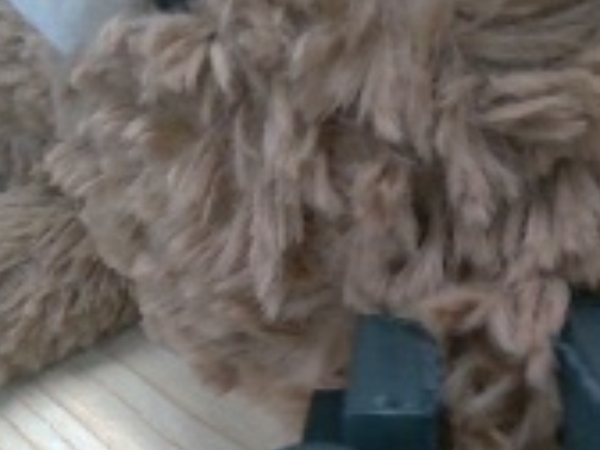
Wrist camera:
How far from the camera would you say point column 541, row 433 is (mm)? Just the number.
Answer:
80
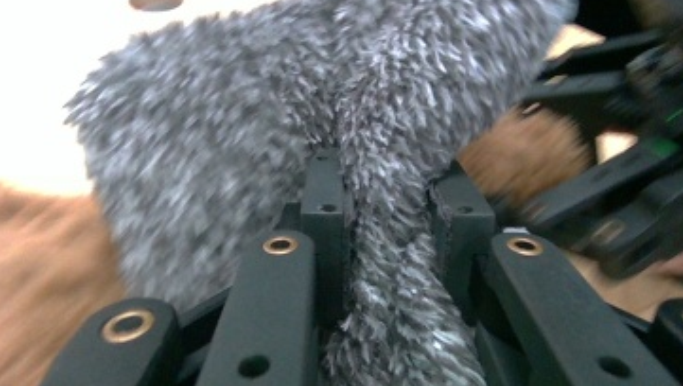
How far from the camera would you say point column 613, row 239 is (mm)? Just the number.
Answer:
116
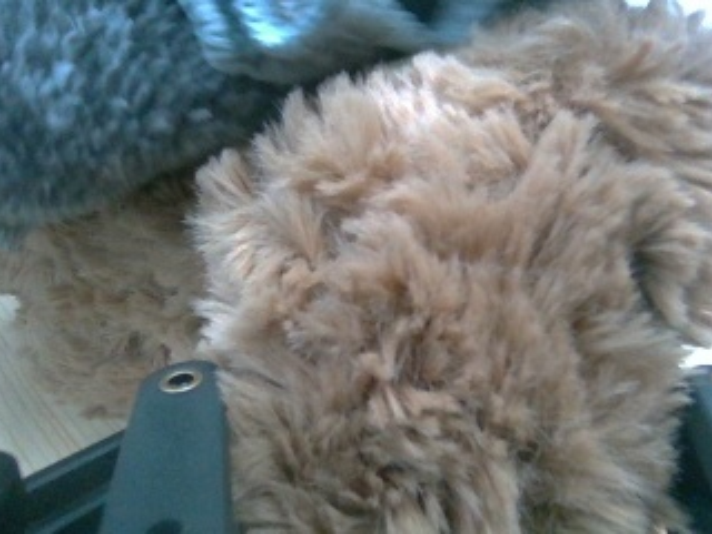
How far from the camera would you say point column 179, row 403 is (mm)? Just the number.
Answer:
73
